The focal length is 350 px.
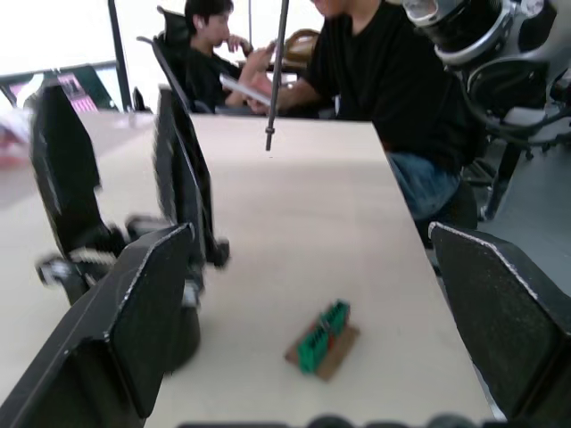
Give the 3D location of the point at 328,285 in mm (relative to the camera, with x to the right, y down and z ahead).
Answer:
(31, 53, 247)

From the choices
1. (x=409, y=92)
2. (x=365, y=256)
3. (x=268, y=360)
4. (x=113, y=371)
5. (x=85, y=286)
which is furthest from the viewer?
(x=409, y=92)

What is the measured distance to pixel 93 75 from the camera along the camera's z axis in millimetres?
1112

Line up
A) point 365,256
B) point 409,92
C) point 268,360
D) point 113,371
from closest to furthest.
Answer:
point 113,371
point 268,360
point 365,256
point 409,92

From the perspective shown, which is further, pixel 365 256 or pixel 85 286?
pixel 365 256

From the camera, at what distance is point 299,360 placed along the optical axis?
0.183 metres

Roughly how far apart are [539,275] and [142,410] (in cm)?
8.1

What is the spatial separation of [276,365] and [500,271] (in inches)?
5.71

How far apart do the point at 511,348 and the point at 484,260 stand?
1.8 cm

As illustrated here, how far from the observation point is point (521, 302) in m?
0.065

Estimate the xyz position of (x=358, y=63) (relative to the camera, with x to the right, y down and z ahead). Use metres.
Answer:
(0.198, -0.387, 0.937)

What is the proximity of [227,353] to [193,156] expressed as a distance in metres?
0.113

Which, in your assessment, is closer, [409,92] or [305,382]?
[305,382]

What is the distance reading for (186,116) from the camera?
14.2 centimetres

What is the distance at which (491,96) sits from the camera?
11.67 inches

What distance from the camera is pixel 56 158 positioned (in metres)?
0.146

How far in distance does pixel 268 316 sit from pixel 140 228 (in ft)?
0.319

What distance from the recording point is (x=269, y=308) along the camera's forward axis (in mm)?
226

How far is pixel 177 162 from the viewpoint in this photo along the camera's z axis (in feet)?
0.455

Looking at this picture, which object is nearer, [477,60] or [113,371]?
[113,371]

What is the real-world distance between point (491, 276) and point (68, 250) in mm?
166

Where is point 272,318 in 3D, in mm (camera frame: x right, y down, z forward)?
(-7, 67, 218)

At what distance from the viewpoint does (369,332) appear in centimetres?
20.8
